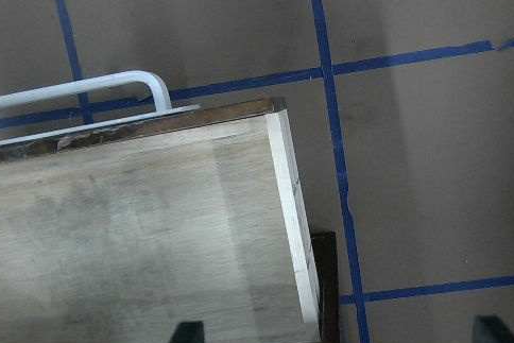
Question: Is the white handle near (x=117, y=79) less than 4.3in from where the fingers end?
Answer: no

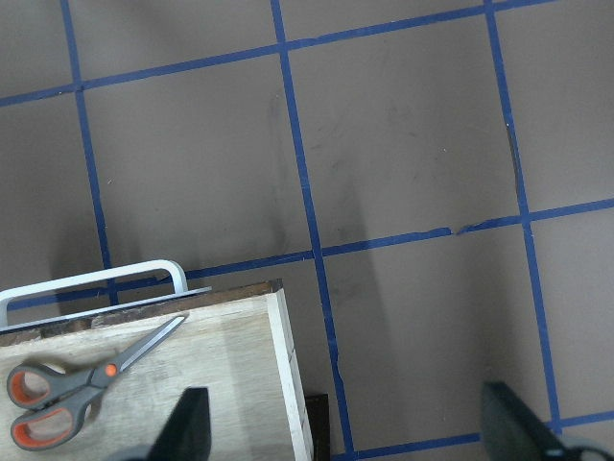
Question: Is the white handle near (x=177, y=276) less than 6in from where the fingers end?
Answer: no

